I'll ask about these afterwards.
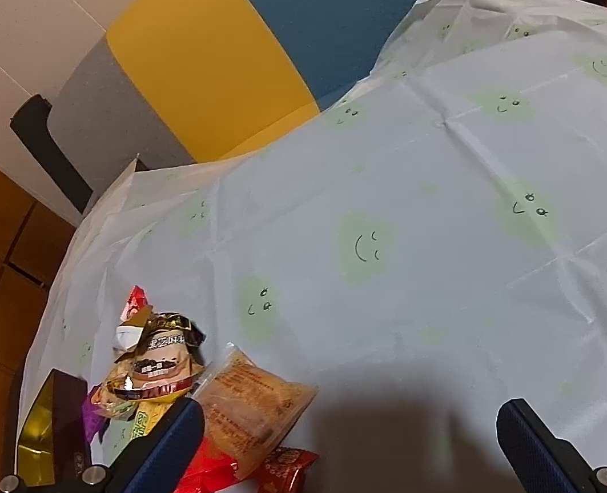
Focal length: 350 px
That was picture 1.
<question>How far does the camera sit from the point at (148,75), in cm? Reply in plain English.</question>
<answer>Close to 80.9 cm.</answer>
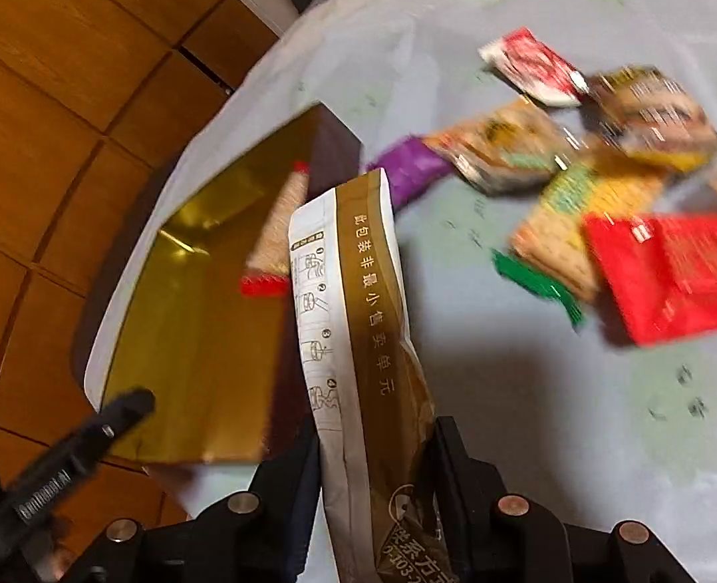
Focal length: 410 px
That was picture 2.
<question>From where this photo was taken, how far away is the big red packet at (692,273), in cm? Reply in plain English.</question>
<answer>About 10.9 cm from the camera.</answer>
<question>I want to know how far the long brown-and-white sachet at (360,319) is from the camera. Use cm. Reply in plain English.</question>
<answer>11.7 cm from the camera.</answer>
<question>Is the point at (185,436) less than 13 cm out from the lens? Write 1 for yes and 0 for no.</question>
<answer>0</answer>
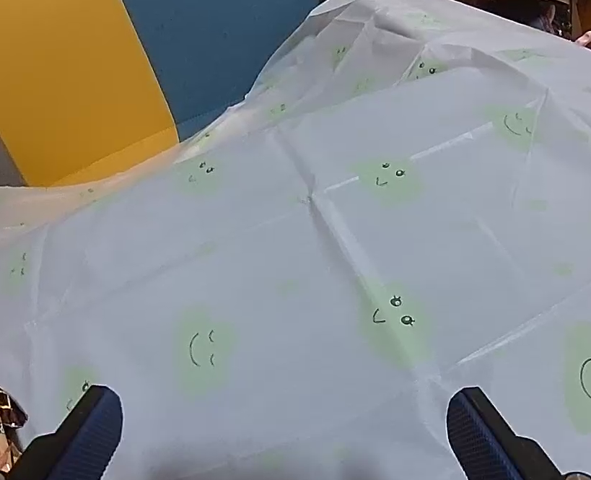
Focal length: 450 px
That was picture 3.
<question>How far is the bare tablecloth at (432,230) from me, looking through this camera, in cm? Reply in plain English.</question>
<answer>It's 28.9 cm away.</answer>
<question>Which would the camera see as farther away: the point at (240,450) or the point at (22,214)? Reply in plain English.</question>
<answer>The point at (22,214) is deeper.</answer>
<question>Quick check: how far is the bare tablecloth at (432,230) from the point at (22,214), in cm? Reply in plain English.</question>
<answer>The distance is about 67.6 cm.</answer>
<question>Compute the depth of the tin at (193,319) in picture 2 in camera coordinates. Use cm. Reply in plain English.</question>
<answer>I'd say 35.7 cm.</answer>
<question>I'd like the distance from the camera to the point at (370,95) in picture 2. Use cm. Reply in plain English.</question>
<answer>Its depth is about 34.0 cm.</answer>
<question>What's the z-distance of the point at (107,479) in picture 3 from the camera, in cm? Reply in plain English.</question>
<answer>Close to 22.1 cm.</answer>
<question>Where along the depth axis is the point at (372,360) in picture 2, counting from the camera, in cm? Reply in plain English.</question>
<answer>Around 11.0 cm.</answer>
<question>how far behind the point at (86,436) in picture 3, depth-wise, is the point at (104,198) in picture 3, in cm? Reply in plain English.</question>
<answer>That's about 33.7 cm.</answer>
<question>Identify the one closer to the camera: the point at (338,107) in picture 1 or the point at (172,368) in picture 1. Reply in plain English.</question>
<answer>The point at (172,368) in picture 1, by the look of it.</answer>
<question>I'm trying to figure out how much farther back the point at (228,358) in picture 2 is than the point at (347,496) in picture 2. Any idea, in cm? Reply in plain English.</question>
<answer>Looks like 19.8 cm.</answer>
